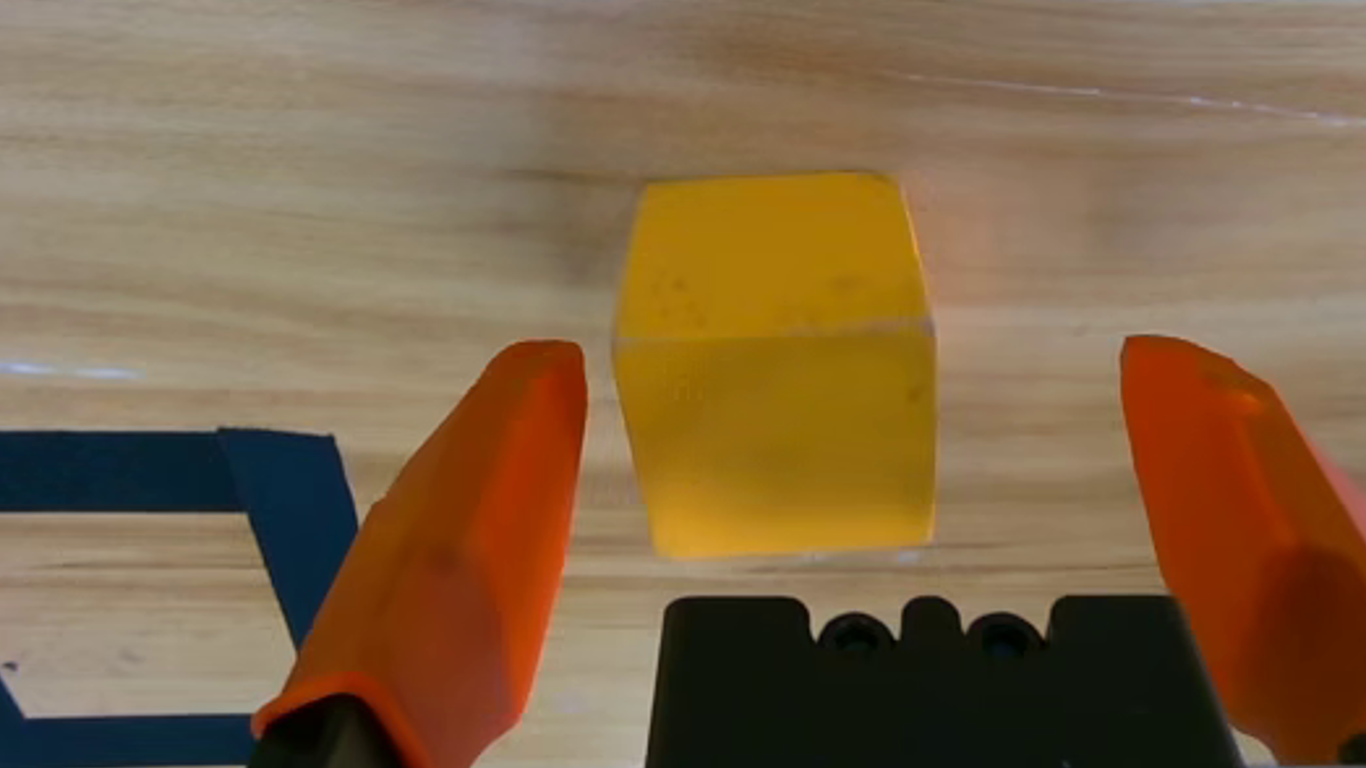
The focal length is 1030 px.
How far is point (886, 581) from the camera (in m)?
0.207
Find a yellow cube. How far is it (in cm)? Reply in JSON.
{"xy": [777, 361], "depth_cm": 12.2}
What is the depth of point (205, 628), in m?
0.206
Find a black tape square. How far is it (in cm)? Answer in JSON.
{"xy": [265, 505], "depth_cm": 18.7}
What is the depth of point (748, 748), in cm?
7.1
